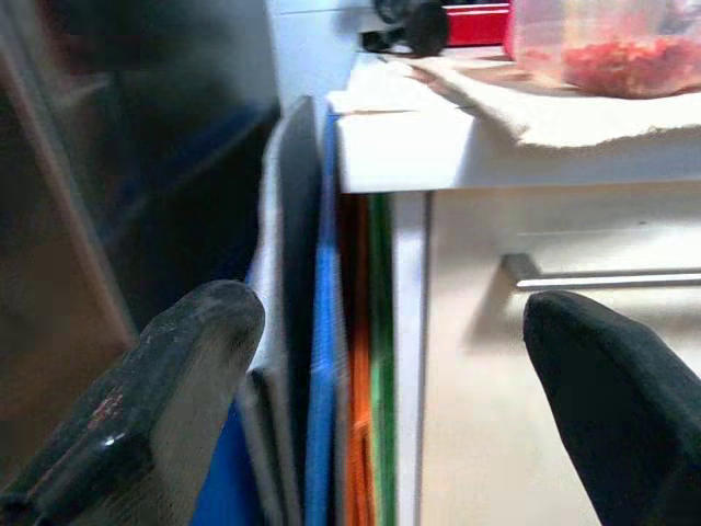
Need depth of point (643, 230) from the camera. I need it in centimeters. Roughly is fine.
25 cm
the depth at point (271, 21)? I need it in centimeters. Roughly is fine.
71 cm
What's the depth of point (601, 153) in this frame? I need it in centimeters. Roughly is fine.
21 cm
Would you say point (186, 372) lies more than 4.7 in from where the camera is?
no
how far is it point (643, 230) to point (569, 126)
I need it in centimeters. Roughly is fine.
10 cm
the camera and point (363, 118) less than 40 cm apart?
yes
